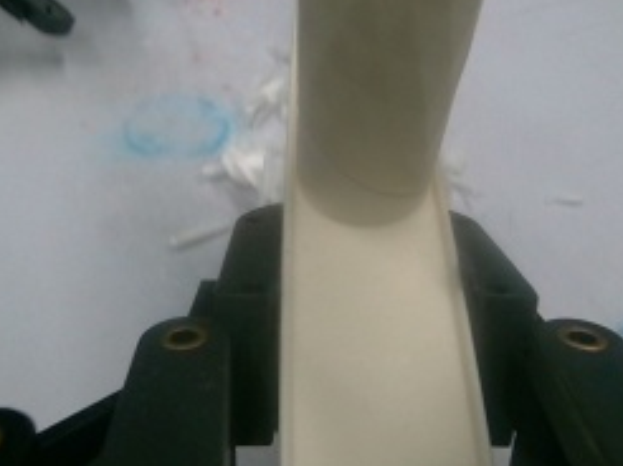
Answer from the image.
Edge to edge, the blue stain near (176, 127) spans 2 inches.
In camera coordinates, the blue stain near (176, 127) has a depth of 10 inches.
